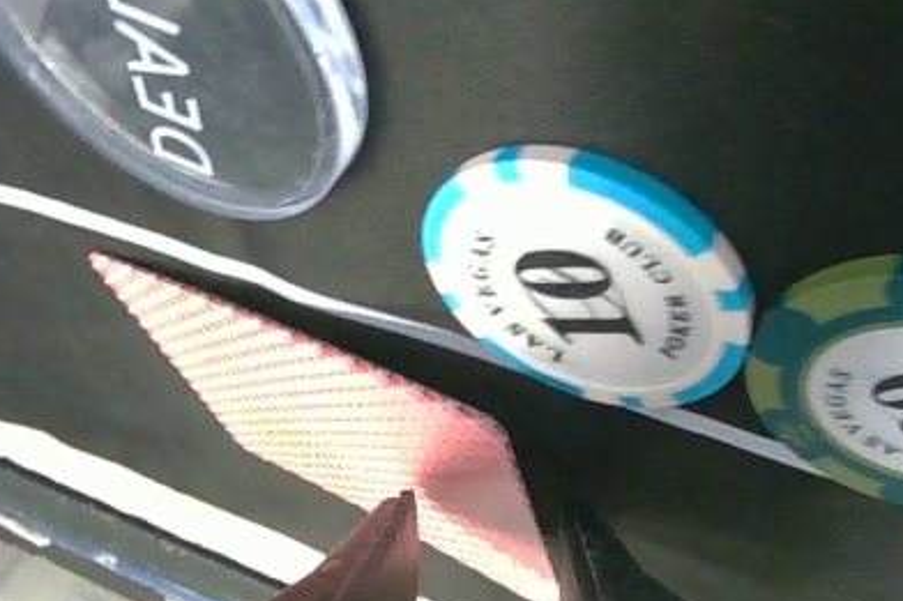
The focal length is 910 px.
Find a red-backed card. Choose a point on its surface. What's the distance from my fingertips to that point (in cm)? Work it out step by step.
Where the fingertips would meet: pixel (487, 518), depth ~ 14.9 cm
Red-backed card: pixel (321, 394), depth ~ 15.7 cm
Forward = object depth - fingertip depth = 15.7 - 14.9 = 0.8 cm
Right of the fingertips ~ -2.9 cm
Down from the fingertips ~ -2.0 cm
Distance = sqrt(forward**2 + right**2 + down**2) = sqrt(0.8**2 + (-2.9)**2 + (-2.0)**2) = 3.6 cm
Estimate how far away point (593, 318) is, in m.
0.107
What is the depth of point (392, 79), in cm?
9.1
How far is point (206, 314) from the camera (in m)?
0.152
